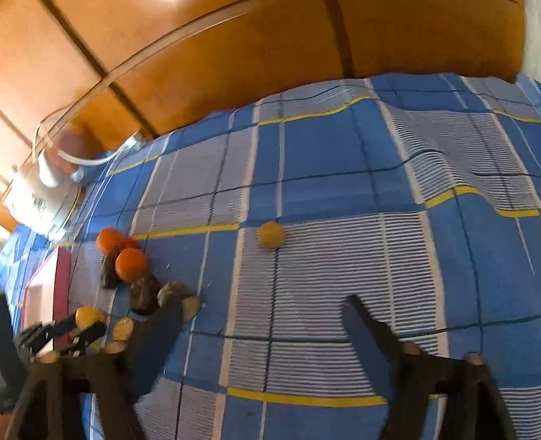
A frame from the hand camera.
Distance to the spot at pixel <141, 181> exceeds distance to the spot at pixel <328, 434> by how much? Give it in millimeters. 235
Distance to the spot at pixel <209, 331> exceeds distance to the spot at pixel <339, 370> by how much? Give it in millimeters. 49
Distance to the spot at pixel <228, 52> exceeds distance to the spot at pixel <84, 334> by how much? Give it in millimeters. 115
